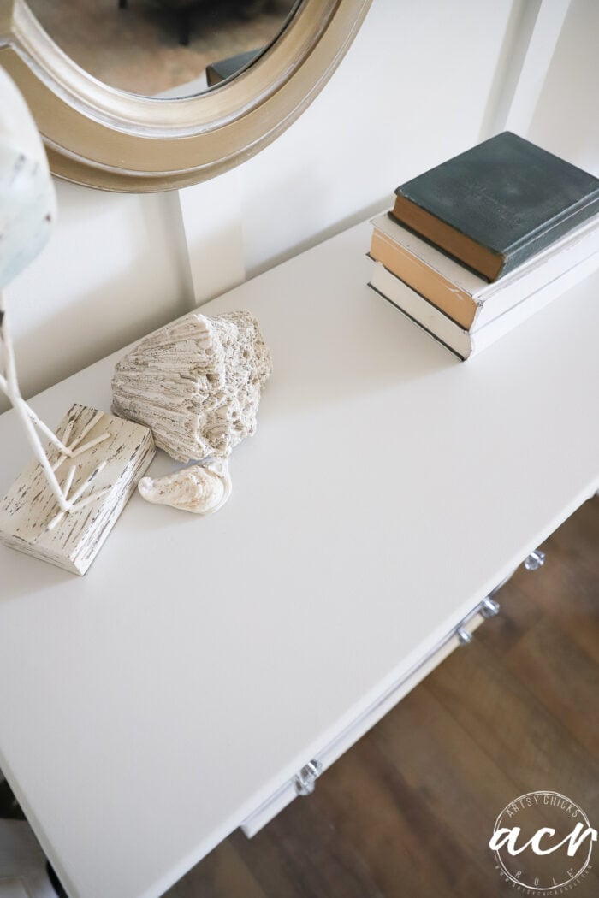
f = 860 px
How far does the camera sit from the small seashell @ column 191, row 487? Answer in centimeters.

Roughly 86.9 centimeters

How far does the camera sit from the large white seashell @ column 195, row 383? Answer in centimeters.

Roughly 84.9 centimeters

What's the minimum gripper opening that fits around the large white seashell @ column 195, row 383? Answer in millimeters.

Roughly 156 millimeters

